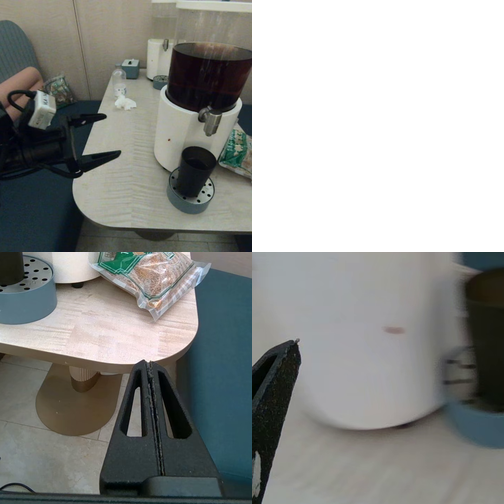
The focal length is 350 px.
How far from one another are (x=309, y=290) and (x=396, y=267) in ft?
0.255

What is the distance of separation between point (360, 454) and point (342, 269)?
0.210 metres

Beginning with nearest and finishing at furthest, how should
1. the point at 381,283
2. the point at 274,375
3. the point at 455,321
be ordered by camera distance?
the point at 274,375 < the point at 381,283 < the point at 455,321

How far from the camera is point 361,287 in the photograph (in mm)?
301

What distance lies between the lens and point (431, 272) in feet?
1.045

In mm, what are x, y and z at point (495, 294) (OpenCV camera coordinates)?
(114, -81, 333)

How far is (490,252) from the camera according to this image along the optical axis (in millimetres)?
1208

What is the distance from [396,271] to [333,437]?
0.726ft

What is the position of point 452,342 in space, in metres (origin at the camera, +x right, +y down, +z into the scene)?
(0.085, -0.041, 0.396)

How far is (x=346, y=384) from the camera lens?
0.374 m

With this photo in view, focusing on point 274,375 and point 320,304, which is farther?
point 320,304

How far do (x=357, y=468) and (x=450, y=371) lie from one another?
15.1 cm

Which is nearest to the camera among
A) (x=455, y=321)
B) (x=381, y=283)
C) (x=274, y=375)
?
(x=274, y=375)

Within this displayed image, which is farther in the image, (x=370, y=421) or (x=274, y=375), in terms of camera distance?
(x=370, y=421)

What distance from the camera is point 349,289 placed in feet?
0.990

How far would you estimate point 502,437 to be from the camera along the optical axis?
0.363 m

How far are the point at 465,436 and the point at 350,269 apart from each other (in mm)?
220

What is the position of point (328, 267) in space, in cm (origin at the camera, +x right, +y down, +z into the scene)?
(-4.1, -9.1, 29.0)

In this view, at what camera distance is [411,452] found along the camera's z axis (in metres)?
0.392

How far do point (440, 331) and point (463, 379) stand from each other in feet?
0.223

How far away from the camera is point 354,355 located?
1.141ft

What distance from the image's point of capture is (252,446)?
0.096m

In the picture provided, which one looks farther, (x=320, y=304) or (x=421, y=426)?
(x=421, y=426)
